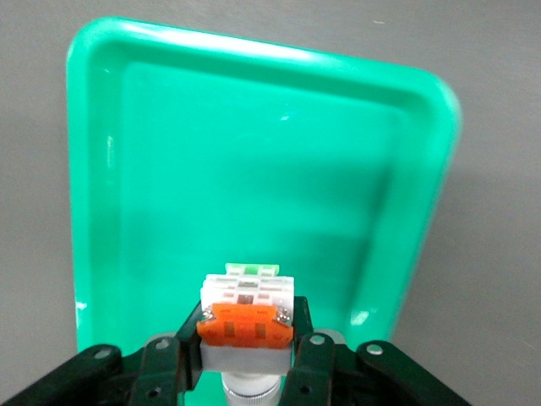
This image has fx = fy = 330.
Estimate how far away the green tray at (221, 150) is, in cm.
24.5
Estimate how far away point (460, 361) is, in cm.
30.7
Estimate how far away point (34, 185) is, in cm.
28.2
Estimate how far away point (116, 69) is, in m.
0.244
